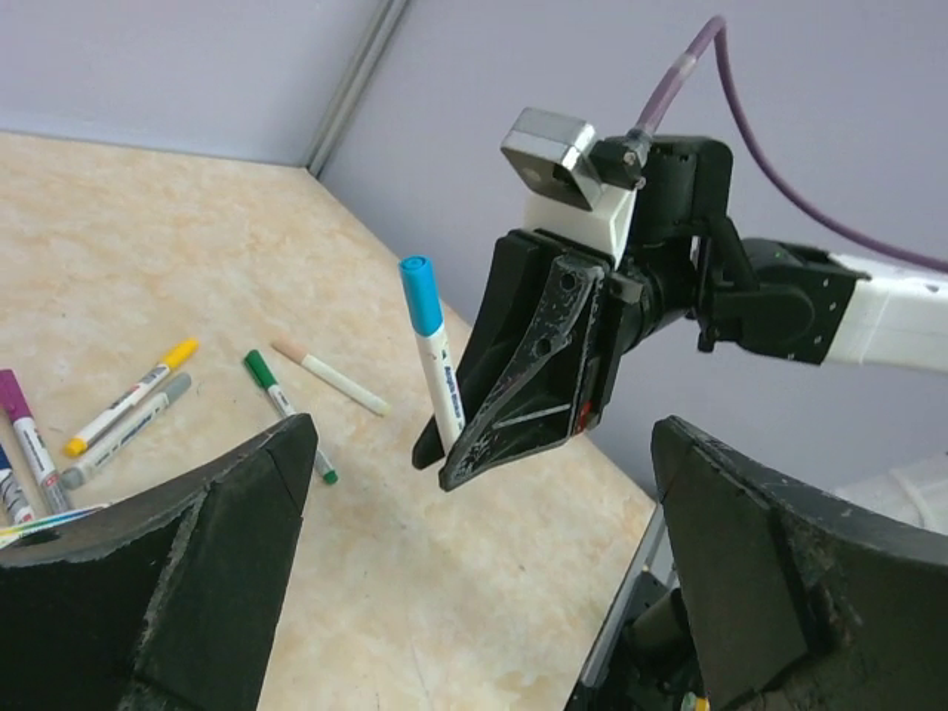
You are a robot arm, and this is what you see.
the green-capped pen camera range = 491 millimetres
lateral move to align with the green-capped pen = Left: 196 millimetres
